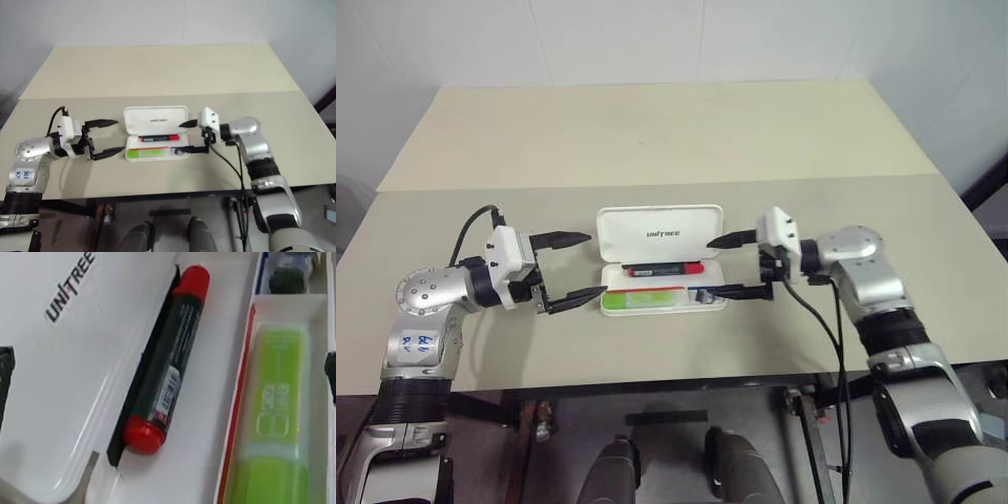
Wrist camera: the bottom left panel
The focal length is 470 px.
The 3D distance between the green marker at (273,433) and the red marker at (165,360) comes to 6 centimetres.
From the camera's viewpoint, the closer of the green marker at (273,433) and the red marker at (165,360) is the green marker.
